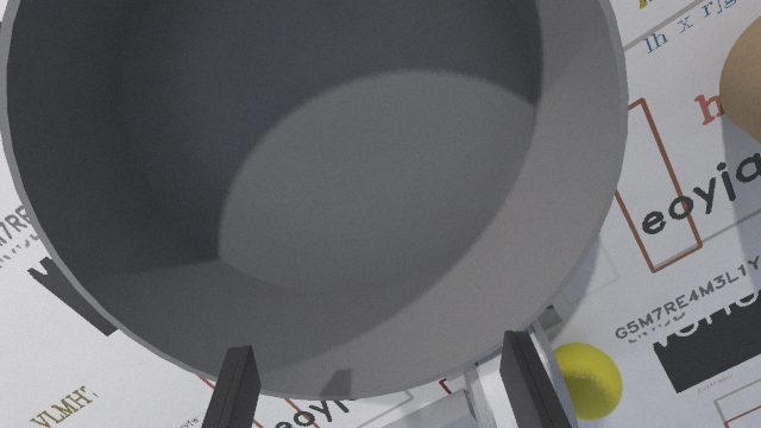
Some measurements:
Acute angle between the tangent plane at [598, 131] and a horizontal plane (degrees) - 90 deg
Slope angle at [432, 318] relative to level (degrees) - 90 deg
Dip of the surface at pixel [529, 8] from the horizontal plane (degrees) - 90 deg
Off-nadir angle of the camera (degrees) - 25 deg
